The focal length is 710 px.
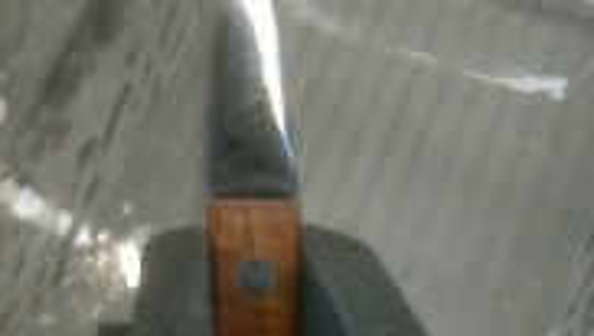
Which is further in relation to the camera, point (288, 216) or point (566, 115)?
point (566, 115)

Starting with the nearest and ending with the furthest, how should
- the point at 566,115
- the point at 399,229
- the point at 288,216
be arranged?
the point at 288,216
the point at 399,229
the point at 566,115

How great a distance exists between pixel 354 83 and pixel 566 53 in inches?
2.96

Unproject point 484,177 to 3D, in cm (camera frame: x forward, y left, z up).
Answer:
(24.8, -6.1, -0.4)

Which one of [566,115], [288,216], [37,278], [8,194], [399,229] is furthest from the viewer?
[566,115]

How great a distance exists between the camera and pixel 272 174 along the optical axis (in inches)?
3.45

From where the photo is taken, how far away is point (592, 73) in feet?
0.880

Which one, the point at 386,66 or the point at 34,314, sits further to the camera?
the point at 386,66

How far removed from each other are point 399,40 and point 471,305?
9.8 centimetres

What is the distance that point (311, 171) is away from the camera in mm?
245

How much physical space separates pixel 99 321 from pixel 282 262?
149 mm

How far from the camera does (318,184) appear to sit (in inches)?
9.56

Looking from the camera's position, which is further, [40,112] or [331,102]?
[331,102]

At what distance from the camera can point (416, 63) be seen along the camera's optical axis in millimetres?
265

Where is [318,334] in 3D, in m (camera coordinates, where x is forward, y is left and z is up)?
(0.079, -0.002, -0.019)

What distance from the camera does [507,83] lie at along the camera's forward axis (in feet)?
0.867

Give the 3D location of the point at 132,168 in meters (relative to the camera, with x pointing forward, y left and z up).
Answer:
(0.236, 0.056, 0.000)

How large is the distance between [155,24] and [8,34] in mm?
46

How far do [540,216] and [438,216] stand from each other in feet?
0.106

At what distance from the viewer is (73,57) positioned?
0.174m

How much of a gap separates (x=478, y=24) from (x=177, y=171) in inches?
4.77

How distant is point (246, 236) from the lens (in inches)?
3.27

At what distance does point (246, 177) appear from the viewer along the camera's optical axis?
8.7cm
